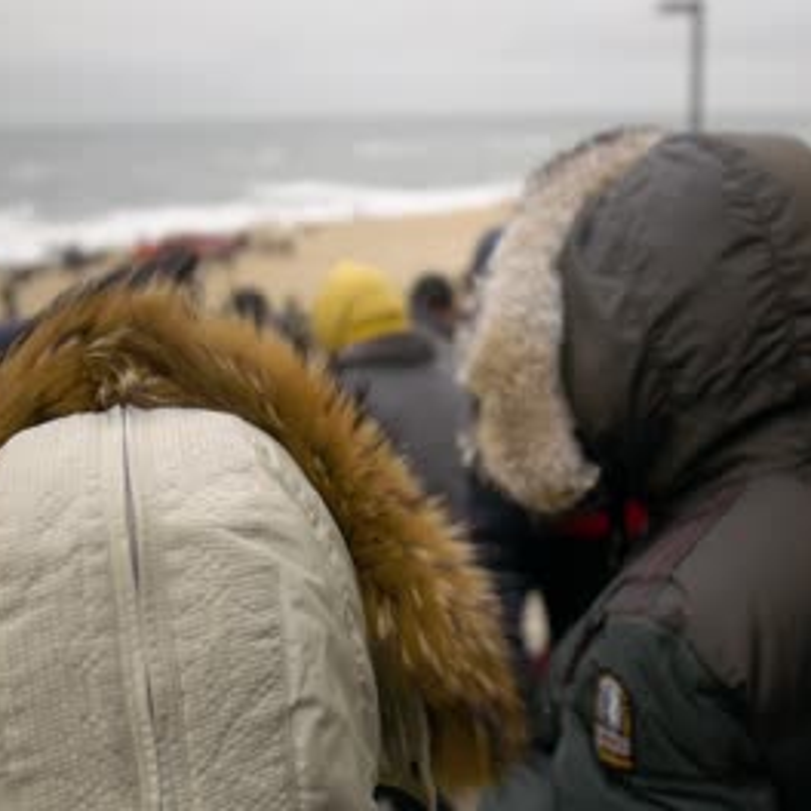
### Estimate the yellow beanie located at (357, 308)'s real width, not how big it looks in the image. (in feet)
0.7 feet.

